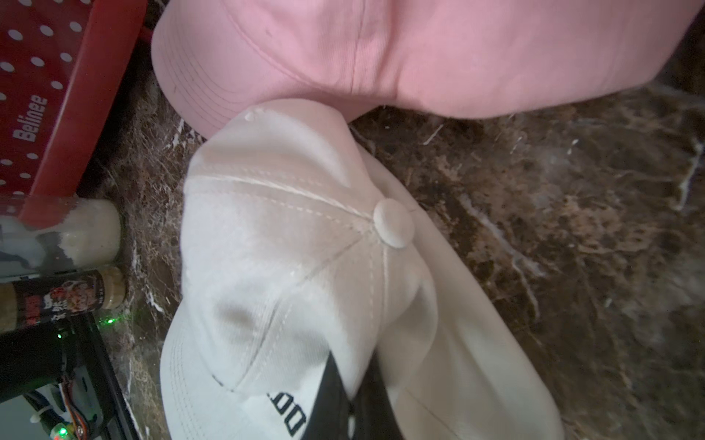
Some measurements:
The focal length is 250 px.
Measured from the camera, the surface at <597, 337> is 0.10 meters away.
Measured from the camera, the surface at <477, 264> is 0.12 meters away.
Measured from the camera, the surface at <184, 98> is 0.15 meters away.
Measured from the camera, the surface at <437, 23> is 0.08 meters away.
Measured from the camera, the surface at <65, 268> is 0.23 meters away.
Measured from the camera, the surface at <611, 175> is 0.10 meters away.
